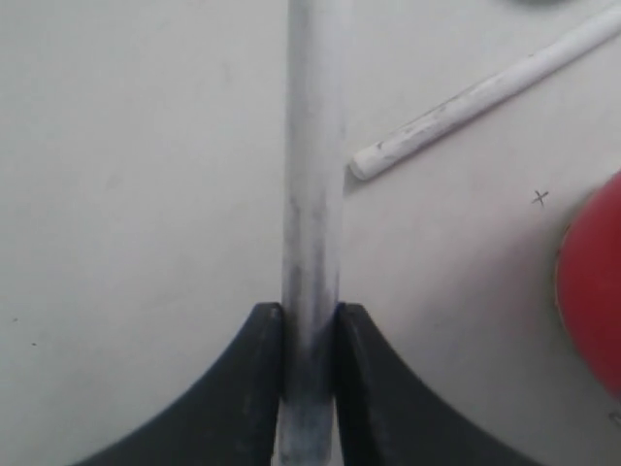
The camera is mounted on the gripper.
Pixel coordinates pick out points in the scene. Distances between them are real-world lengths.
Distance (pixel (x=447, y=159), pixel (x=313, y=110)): 15.6 cm
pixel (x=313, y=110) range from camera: 11.3 cm
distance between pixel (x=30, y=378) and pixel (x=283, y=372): 20.2 cm
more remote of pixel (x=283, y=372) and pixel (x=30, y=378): pixel (x=30, y=378)
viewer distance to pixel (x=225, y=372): 8.3 cm
